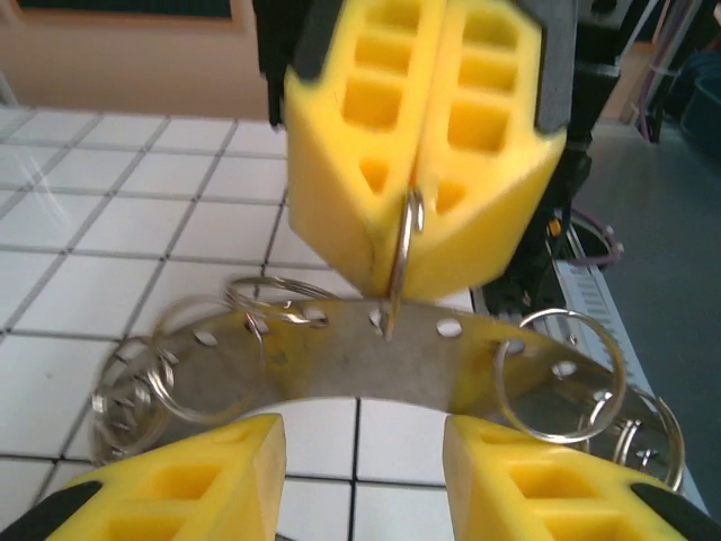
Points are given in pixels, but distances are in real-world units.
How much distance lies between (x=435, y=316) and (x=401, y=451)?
0.261 metres

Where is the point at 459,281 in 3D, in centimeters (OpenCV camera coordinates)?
(1.9, 0.2, 8.4)

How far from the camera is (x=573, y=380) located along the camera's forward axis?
0.084 metres

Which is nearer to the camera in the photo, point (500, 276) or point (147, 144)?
point (500, 276)

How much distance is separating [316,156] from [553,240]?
0.461m

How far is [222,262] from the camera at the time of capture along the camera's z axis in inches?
17.20

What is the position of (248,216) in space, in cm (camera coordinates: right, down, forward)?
(-12.0, -6.1, 48.7)

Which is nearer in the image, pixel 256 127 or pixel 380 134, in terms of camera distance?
pixel 380 134

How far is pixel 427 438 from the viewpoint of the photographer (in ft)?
1.038

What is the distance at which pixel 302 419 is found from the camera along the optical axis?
0.324 metres

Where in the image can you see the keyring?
(402, 262)

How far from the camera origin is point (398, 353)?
8.2cm

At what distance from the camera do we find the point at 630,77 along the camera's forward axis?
25.23 inches

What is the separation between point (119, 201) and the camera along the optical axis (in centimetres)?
50.1

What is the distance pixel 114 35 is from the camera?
0.648 m

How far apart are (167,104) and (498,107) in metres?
0.754

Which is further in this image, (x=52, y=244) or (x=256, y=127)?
(x=256, y=127)

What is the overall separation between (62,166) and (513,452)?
636 mm
